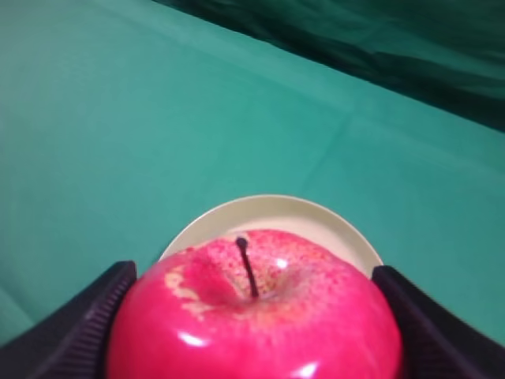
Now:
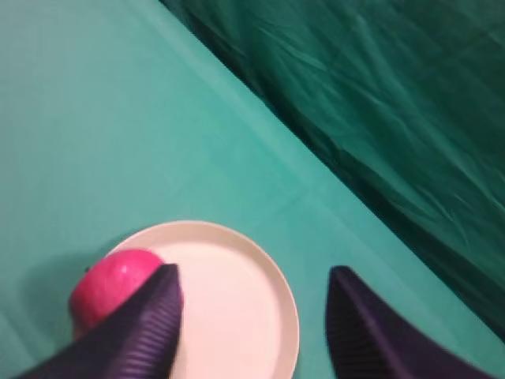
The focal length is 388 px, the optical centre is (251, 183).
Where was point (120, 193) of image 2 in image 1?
[144, 99]
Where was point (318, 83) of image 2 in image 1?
out of view
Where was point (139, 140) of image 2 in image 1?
[147, 48]
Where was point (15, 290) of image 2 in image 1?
[88, 192]
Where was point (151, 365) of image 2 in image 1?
on the gripper
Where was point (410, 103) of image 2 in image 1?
out of view
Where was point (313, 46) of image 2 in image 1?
out of view
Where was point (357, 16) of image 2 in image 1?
out of view
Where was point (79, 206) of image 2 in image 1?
[114, 118]
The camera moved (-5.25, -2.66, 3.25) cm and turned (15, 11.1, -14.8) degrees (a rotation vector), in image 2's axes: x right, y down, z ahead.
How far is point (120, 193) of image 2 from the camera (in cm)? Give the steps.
Same point in image 1: (144, 99)
Lens distortion: small
With the camera's turn undone = (144, 99) rotated by (-15, -11.1, 14.8) degrees = (76, 164)
Disparity in x = 76 − 120 = -44 px
Pixels from centre = 76 − 251 = -175 px
Depth = (focal length × move right − pixels from centre × move ahead) ÷ disparity = (388 × (-5.25) − (-175) × 3.25) ÷ (-44) = (-2037 − (-568.75)) ÷ (-44) = -1468.25 ÷ (-44) = 33.4 cm
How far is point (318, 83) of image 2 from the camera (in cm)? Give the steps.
Same point in image 1: out of view, so can't triangulate
Depth by eye ≈ 42.7 cm
